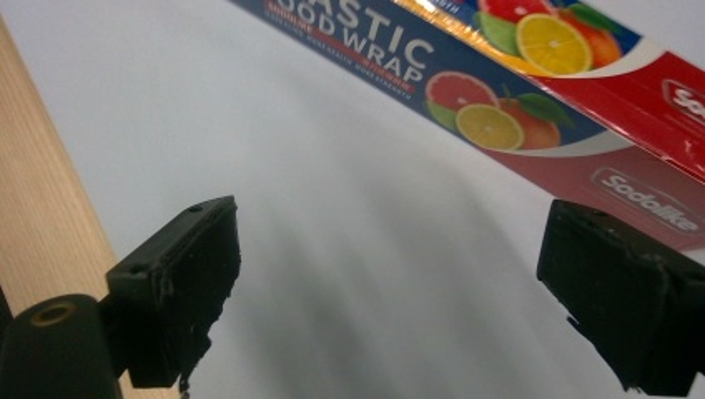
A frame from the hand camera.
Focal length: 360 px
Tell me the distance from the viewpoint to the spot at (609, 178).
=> 150 mm
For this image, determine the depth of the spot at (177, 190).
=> 153 mm
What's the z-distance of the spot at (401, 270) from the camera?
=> 156 mm
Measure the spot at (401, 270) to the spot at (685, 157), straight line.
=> 113 mm
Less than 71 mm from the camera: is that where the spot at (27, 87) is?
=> no
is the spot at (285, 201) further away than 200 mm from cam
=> no
